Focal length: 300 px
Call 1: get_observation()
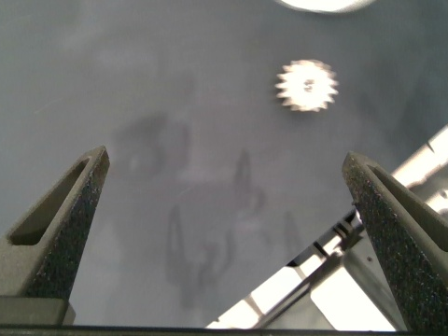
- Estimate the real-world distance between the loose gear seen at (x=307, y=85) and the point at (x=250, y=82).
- 0.049m
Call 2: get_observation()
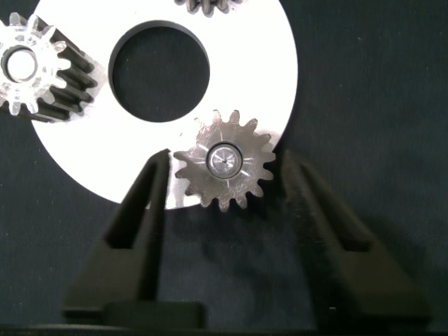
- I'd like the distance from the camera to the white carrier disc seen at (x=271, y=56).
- 0.155m
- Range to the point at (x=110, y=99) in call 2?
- 0.148m
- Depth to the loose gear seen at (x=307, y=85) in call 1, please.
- 0.263m
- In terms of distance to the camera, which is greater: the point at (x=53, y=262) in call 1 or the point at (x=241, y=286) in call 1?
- the point at (x=241, y=286) in call 1
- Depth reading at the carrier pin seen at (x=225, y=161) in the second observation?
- 0.126m
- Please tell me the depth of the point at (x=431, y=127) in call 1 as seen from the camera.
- 0.332m
